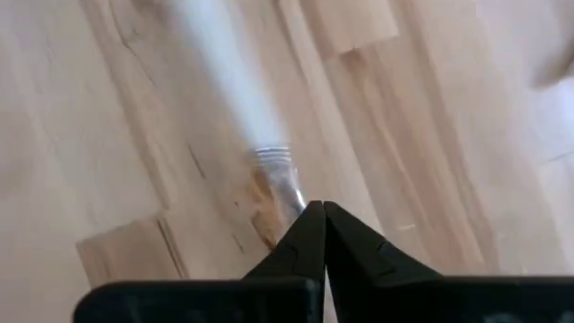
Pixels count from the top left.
1. Seen from the camera, which is farther off, the point at (372, 74) or the point at (388, 262)?
(1) the point at (372, 74)
(2) the point at (388, 262)
1
2. Estimate the distance from the camera to the white-handled utensil located at (235, 92).
(1) 17 in
(2) 6 in
(3) 10 in
(4) 30 in
2
3. Tell me the distance from the camera to the point at (505, 141).
(1) 6 in
(2) 3 in
(3) 28 in
(4) 13 in
1
4. For the log: distance between the white-handled utensil located at (235, 92) and the point at (372, 74)?
(1) 6 in
(2) 4 in
(3) 9 in
(4) 3 in
4
5. Would the point at (446, 120) be more than 3 in from the camera in this shot?
(1) Yes
(2) No
1
6. Range to the point at (433, 180)?
(1) 20 in
(2) 11 in
(3) 6 in
(4) 3 in
3
7. I want to know how far the point at (484, 113) is from the camera.
(1) 4 in
(2) 2 in
(3) 6 in
(4) 3 in
3
